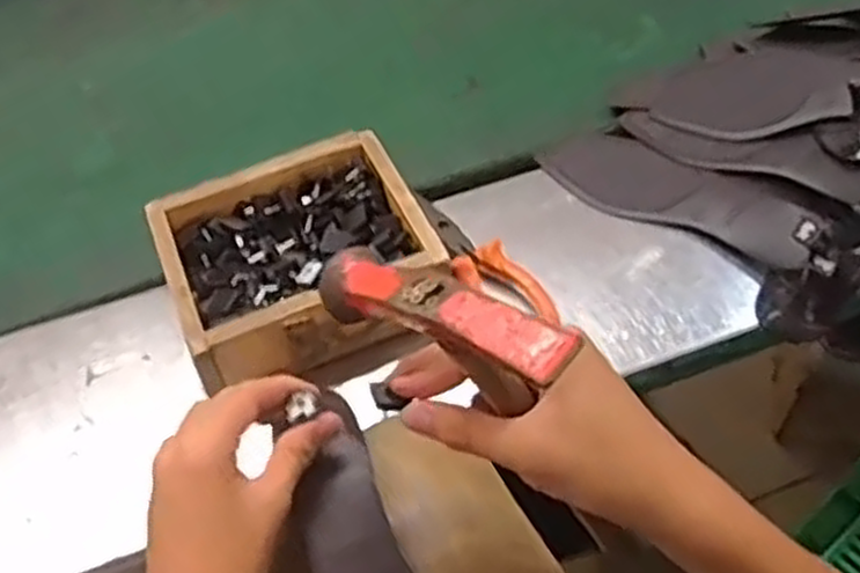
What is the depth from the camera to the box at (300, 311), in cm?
63.9
